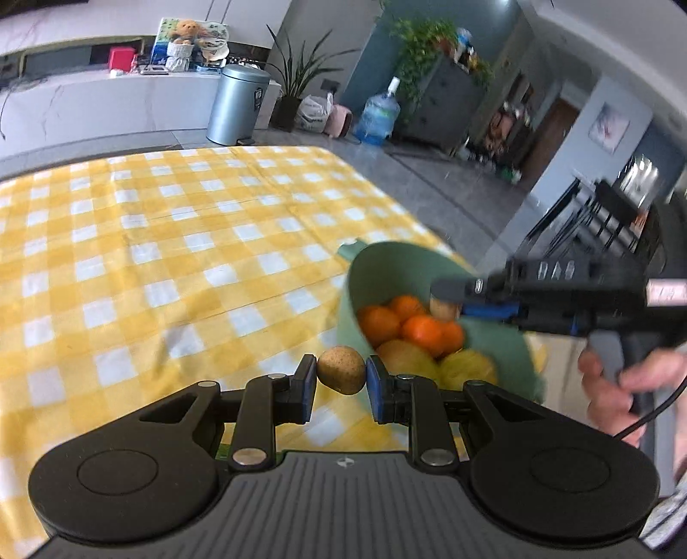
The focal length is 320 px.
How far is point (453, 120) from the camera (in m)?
2.894
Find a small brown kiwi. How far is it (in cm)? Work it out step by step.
Location: (341, 370)
Opposite edges: (341, 346), (341, 394)
Size in the image = 394 - 346 = 48 px
Real size ≈ 2.1 cm
Distance = focal length × real size / size in the image = 320 × 2.1 / 48 = 14.0 cm
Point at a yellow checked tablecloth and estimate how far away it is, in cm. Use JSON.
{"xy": [150, 241], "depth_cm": 28.4}
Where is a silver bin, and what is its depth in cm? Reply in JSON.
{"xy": [238, 103], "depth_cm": 127.3}
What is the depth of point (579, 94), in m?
3.388
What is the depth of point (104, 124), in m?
1.038
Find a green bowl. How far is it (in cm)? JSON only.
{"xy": [378, 266], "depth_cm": 29.7}
